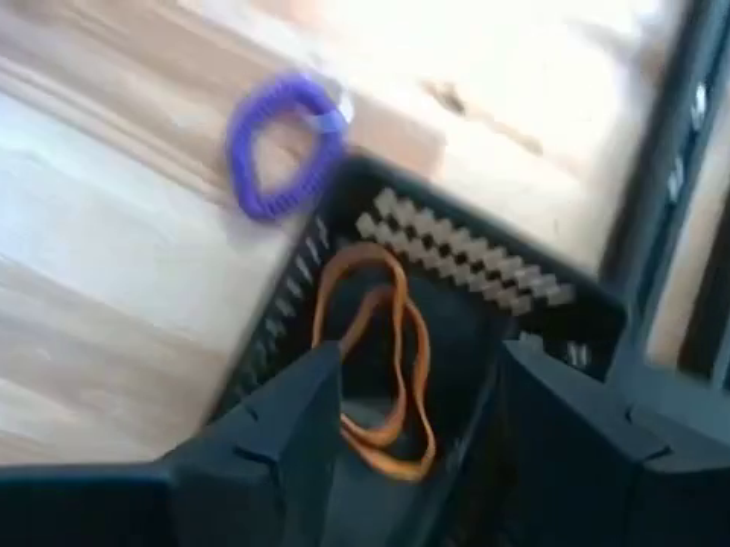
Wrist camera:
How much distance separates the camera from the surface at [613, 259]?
The camera is 22 centimetres from the surface at [613, 259].

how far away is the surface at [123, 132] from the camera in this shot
The depth is 19 centimetres.

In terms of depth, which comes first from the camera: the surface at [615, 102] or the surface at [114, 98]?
Closer: the surface at [114, 98]

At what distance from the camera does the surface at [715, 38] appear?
Roughly 23 centimetres from the viewpoint.

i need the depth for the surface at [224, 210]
About 19 centimetres from the camera.

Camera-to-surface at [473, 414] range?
Depth: 20 centimetres.

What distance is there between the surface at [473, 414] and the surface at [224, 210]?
That's roughly 13 centimetres.

